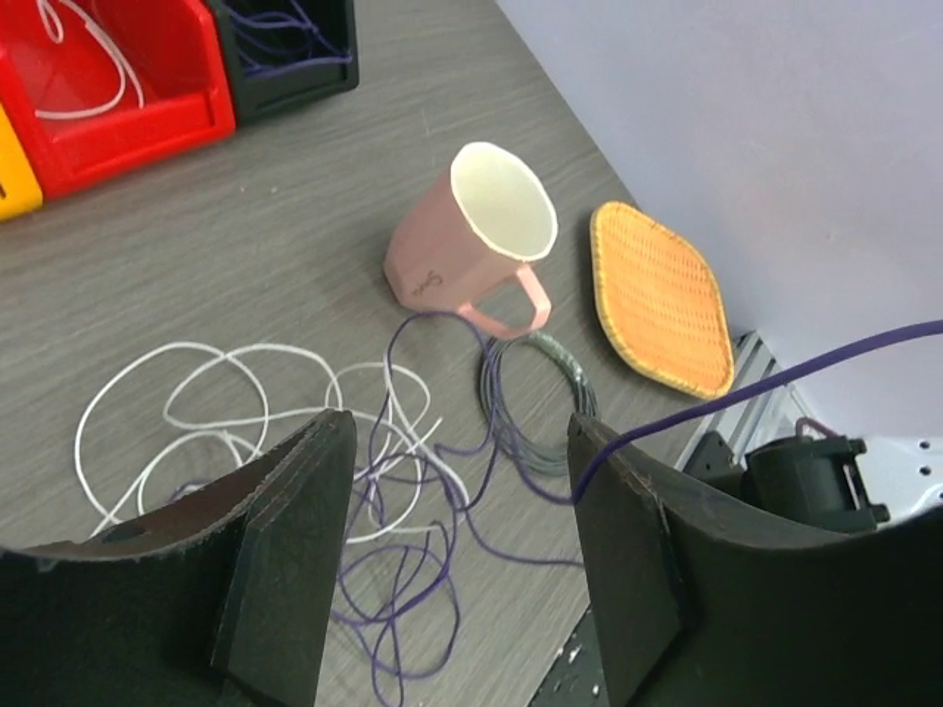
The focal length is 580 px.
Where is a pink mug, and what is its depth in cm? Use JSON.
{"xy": [473, 236], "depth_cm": 33.4}
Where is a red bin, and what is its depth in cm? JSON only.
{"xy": [61, 72], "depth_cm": 33.8}
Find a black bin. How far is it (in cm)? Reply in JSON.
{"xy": [283, 67], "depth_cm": 38.9}
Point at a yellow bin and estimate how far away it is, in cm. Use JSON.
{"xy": [21, 195], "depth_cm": 27.5}
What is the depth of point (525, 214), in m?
0.390
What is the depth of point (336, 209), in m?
0.424
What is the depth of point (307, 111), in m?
0.443
